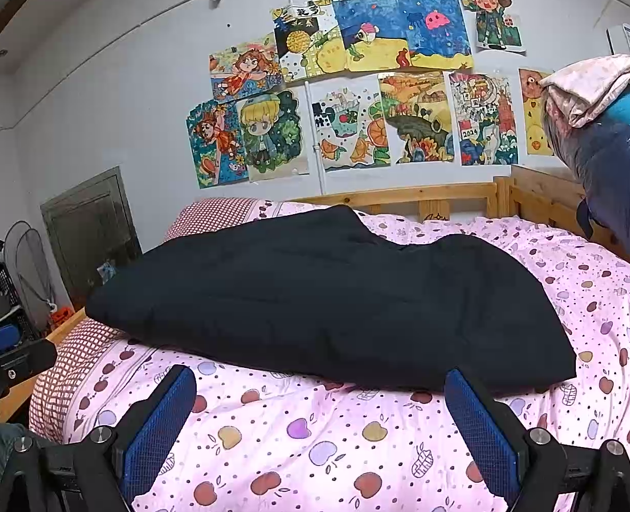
<question>How distant is point (250, 362) from the bedspread @ (316, 488)? I need it in centimetres. Tell me briefly.</question>
<answer>The distance separating the bedspread @ (316, 488) and point (250, 362) is roughly 13.1cm.</answer>
<question>I'd like the distance from the camera to the bedspread @ (316, 488). I need it in centimetres. Tell me briefly.</question>
<answer>In this image, the depth of the bedspread @ (316, 488) is roughly 17.1cm.</answer>
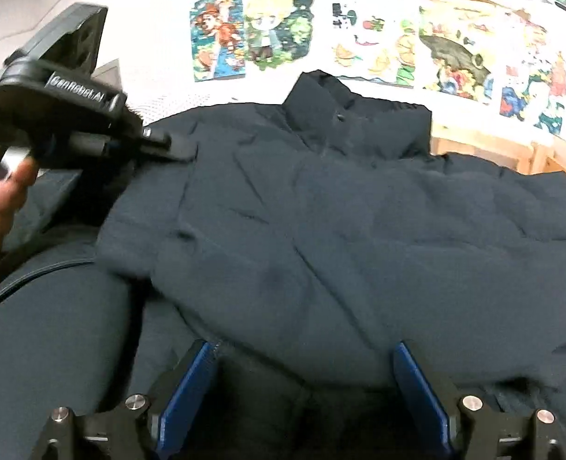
<question>How distant is point (499, 81) from point (142, 73)? I need it in centimetres. Tell me briefly.</question>
<answer>The distance separating point (142, 73) and point (499, 81) is roughly 150.2cm.</answer>
<question>I'd like the distance from the camera to point (274, 100). I need it in centimetres. Tell me briefly.</question>
<answer>In this image, the depth of point (274, 100) is roughly 101.1cm.</answer>
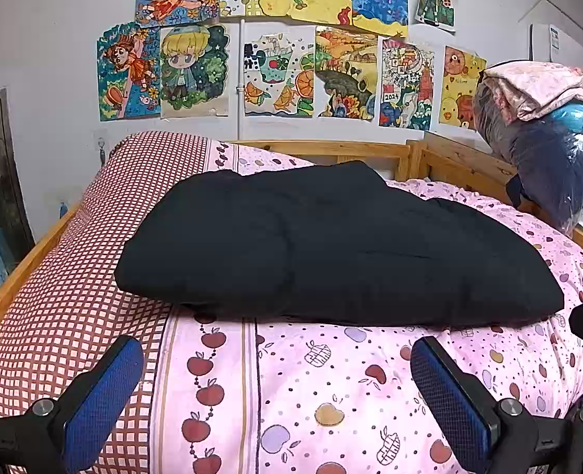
<question>How distant is the black garment @ (330, 249) from the pink apple-print bedspread @ (314, 432)? I need it in centimetres. Tell me briefly.</question>
<answer>The distance separating the pink apple-print bedspread @ (314, 432) and the black garment @ (330, 249) is roughly 14.2cm.</answer>
<question>I'd like the distance from the camera to point (43, 232). I need it in centimetres. Tell me briefly.</question>
<answer>In this image, the depth of point (43, 232) is roughly 118.5cm.</answer>
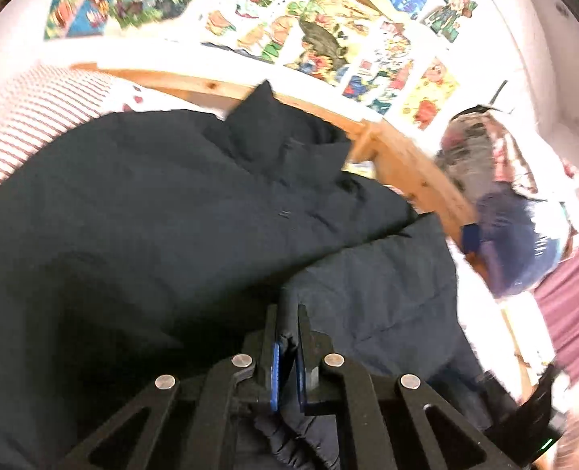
<question>How distant is point (312, 169) from point (356, 379)? I need it in centimetres. Tell me briefly.</question>
<answer>The distance separating point (356, 379) and point (312, 169) is roughly 31.8cm.</answer>
<question>I'd like the distance from the camera to point (302, 165). I need it in centimetres. Tell me briefly.</question>
<answer>In this image, the depth of point (302, 165) is roughly 33.7cm.</answer>
